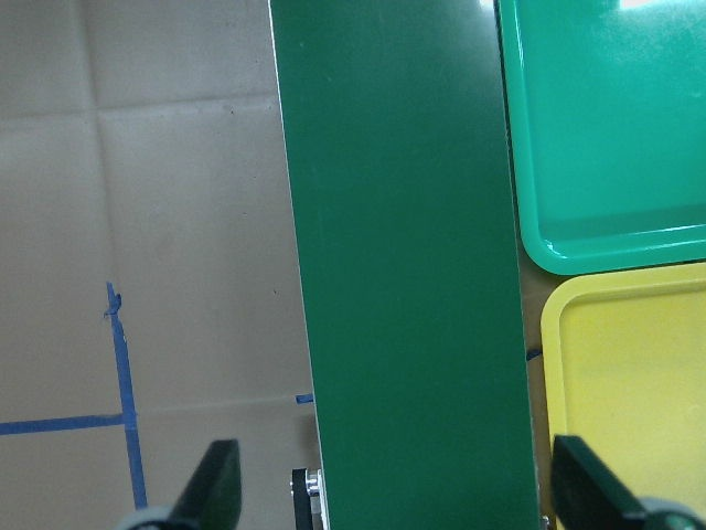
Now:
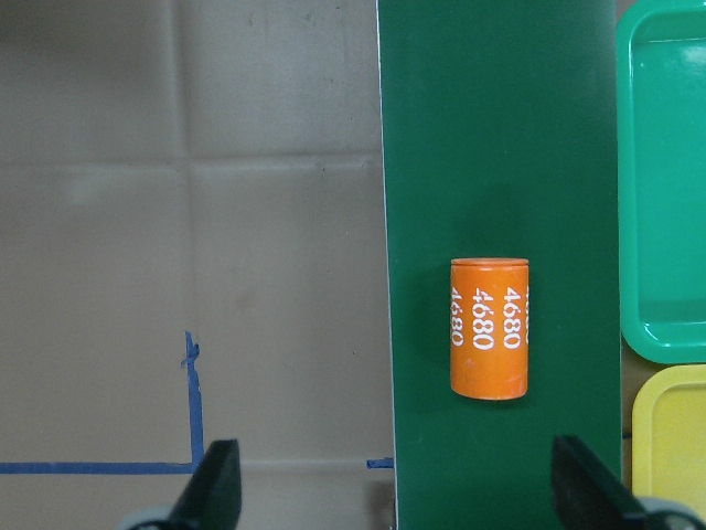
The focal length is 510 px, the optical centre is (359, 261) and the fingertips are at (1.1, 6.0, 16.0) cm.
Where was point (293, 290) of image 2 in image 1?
[211, 234]
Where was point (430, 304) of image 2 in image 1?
[336, 241]
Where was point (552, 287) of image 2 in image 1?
[448, 218]
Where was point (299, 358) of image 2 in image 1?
[221, 300]
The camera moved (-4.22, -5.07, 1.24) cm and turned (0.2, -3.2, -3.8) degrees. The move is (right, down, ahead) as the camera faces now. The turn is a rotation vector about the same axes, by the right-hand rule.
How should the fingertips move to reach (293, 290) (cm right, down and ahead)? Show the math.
Match in image 1: (211, 234)
Lens distortion: small
Without the rotation = (211, 234) rotated by (-0.2, 3.2, 3.8) degrees = (243, 227)
Disparity in y = 227 − 290 = -63 px
Pixels from centre = 227 − 261 = -34 px
Depth = (focal length × move down − pixels from centre × move ahead) / disparity = (510 × (-5.07) − (-34) × 1.24) / (-63) = (-2585.7 − (-42.16)) / (-63) = -2543.54 / (-63) = 40.4 cm
Right of the camera = (x − centre x) × depth / focal length = (293 − 359) × 40.4 / 510 = -5.2 cm
Down from the camera = (y − centre y) × depth / focal length = (290 − 261) × 40.4 / 510 = 2.3 cm
Offset = (right, down, depth) − fingertips = (-5.2, 2.3, 40.4) − (1.1, 6.0, 16.0) = (-6.3, -3.7, 24.4) cm
Is that point where the fingertips would close? no
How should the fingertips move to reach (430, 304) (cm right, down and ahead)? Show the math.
Match in image 1: (336, 241)
Lens distortion: small
Without the rotation = (336, 241) rotated by (-0.2, 3.2, 3.8) degrees = (366, 242)
Disparity in x = 366 − 430 = -64 px
Pixels from centre = 366 − 359 = 7 px
Depth = (focal length × move right − pixels from centre × move ahead) / disparity = (510 × (-4.22) − 7 × 1.24) / (-64) = (-2152.2 − 8.68) / (-64) = -2160.88 / (-64) = 33.8 cm
Right of the camera = (x − centre x) × depth / focal length = (430 − 359) × 33.8 / 510 = 4.7 cm
Down from the camera = (y − centre y) × depth / focal length = (304 − 261) × 33.8 / 510 = 2.8 cm
Offset = (right, down, depth) − fingertips = (4.7, 2.8, 33.8) − (1.1, 6.0, 16.0) = (3.6, -3.2, 17.8) cm
Is that point where the fingertips would close? no
